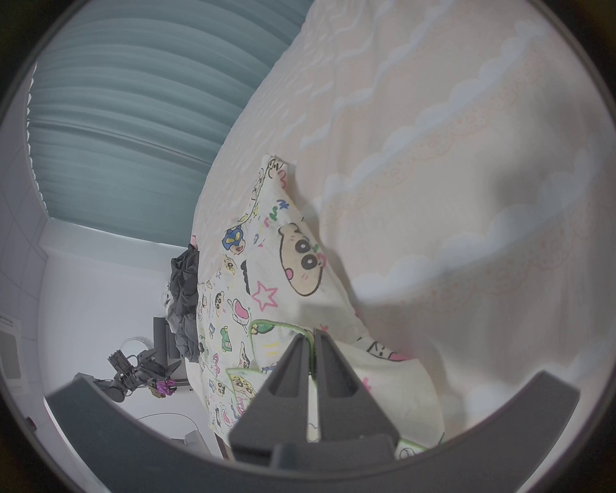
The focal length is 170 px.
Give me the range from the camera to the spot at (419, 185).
approx. 8.1 cm
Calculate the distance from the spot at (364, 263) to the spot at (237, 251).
approx. 17.9 cm
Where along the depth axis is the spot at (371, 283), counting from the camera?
approx. 9.8 cm
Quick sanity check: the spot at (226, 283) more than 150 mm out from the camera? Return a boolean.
true
